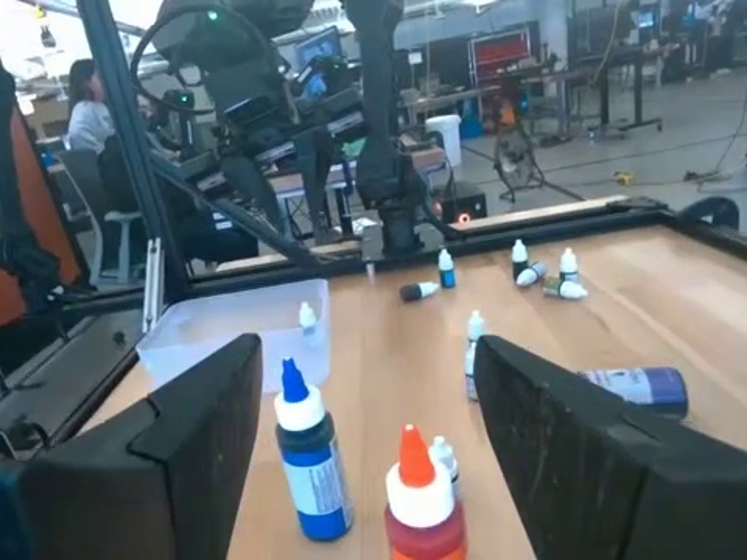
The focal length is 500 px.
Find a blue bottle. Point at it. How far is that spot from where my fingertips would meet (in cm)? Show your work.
Where the fingertips would meet: pixel (376, 362), depth ≈ 10.9 cm
Blue bottle: pixel (305, 427), depth ≈ 28.1 cm
Ahead = object depth − fingertip depth = 28.1 − 10.9 = 17.2 cm
Right of the fingertips ≈ -2.3 cm
Down from the fingertips ≈ 6.6 cm
Straight-line distance = √(ahead² + right² + down²) = √(17.2² + (-2.3)² + 6.6²) = 18.6 cm
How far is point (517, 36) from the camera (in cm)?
418.6
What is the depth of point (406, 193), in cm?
71.6
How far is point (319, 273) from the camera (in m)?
0.778
